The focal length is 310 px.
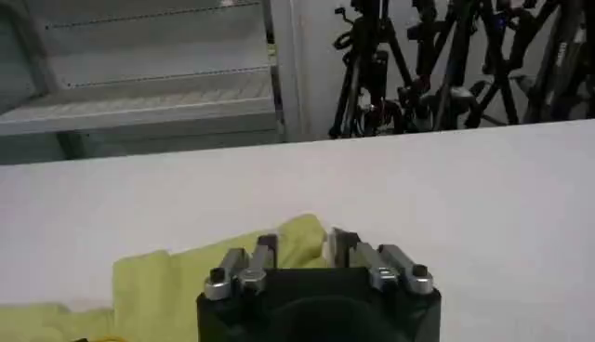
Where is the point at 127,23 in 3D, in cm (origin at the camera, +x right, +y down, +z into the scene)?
(-59.8, -52.8, 105.1)

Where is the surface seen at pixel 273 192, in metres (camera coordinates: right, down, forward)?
(-0.026, 0.015, 0.293)

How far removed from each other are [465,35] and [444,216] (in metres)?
0.79

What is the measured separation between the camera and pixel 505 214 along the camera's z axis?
9.32 inches

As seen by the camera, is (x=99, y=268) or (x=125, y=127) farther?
(x=125, y=127)

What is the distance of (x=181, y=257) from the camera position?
22.8 cm

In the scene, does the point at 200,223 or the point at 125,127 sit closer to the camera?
the point at 200,223

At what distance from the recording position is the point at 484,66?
0.95 m

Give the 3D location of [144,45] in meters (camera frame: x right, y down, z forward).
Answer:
(-0.555, -0.467, 1.082)

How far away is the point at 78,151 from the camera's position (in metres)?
1.24

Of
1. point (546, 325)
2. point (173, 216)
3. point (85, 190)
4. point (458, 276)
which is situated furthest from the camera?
point (85, 190)

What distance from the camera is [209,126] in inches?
46.17

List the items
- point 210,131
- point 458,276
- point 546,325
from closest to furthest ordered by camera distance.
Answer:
1. point 546,325
2. point 458,276
3. point 210,131

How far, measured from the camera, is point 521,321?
6.45 inches

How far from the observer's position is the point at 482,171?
0.29m

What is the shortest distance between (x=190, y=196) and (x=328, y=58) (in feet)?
3.35

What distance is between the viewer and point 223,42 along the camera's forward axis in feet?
3.51

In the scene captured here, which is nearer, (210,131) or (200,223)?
(200,223)

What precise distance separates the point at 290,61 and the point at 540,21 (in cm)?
76.0

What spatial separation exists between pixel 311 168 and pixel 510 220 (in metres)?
0.18

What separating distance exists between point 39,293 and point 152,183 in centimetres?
14.0

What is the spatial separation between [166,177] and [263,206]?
132mm

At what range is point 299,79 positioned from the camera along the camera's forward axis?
3.981ft
